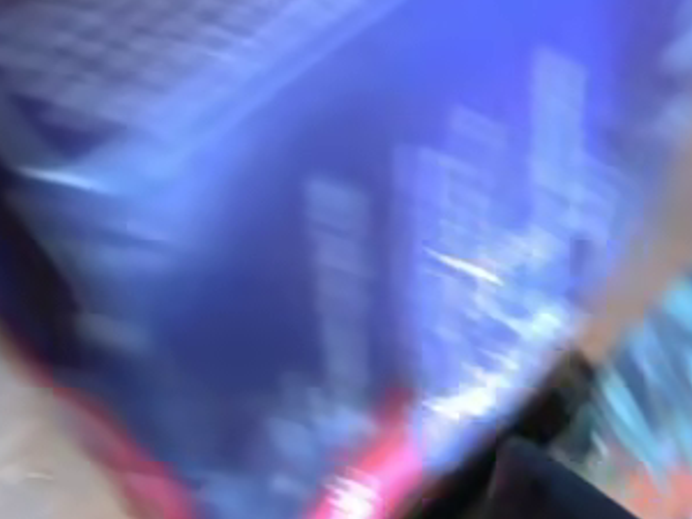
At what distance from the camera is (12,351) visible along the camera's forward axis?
122mm

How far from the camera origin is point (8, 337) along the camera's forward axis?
4.64 inches

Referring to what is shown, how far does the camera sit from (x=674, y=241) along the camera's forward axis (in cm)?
54.1

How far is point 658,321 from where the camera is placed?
99.4 cm

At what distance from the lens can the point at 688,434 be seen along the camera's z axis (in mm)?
1046

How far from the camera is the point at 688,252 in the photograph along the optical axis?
603 millimetres
